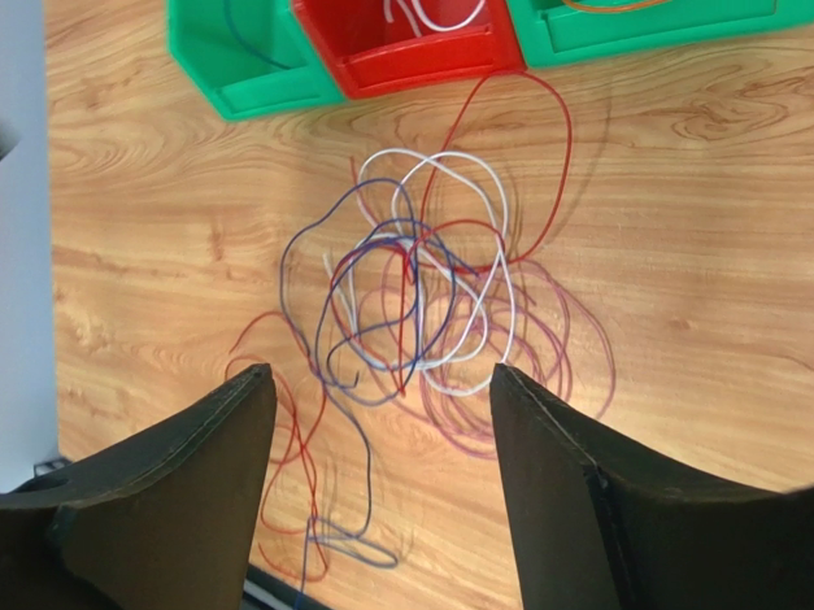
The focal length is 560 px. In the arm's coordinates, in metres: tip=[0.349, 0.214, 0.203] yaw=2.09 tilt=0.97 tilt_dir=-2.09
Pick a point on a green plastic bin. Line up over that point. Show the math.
Green plastic bin: at (249, 87)
Where the gripper would land: (594, 314)
Offset right in the picture ~ -0.223 m
Offset up in the picture ~ 0.149 m
Picture right, in the arm's axes = (cos(yaw), sin(yaw)) = (cos(2.09), sin(2.09)) = (-0.496, 0.868)
Picture up, in the arm's axes = (-sin(yaw), cos(yaw)) = (-0.868, -0.496)
Move = offset right * picture right + offset up * picture up = -0.223 * (-0.496, 0.868) + 0.149 * (-0.868, -0.496) = (-0.019, -0.267) m
New position = tip + move = (0.349, 0.214) + (-0.019, -0.267) = (0.330, -0.053) m
Distance to move = sqrt((-0.019)**2 + (-0.267)**2) = 0.268 m
Lined up before the move (within 0.02 m)? 0.268 >= 0.02, so no
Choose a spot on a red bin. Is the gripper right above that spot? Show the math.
Red bin: at (383, 61)
Where the gripper would land: (594, 314)
Offset right in the picture ~ -0.109 m
Offset up in the picture ~ 0.144 m
Picture right, in the arm's axes = (cos(yaw), sin(yaw)) = (cos(2.09), sin(2.09)) = (-0.496, 0.868)
Picture up, in the arm's axes = (-sin(yaw), cos(yaw)) = (-0.868, -0.496)
Move = offset right * picture right + offset up * picture up = -0.109 * (-0.496, 0.868) + 0.144 * (-0.868, -0.496) = (-0.071, -0.166) m
New position = tip + move = (0.349, 0.214) + (-0.071, -0.166) = (0.278, 0.048) m
Distance to move = sqrt((-0.071)**2 + (-0.166)**2) = 0.181 m
Lined up (within 0.02 m)? 0.181 >= 0.02, so no
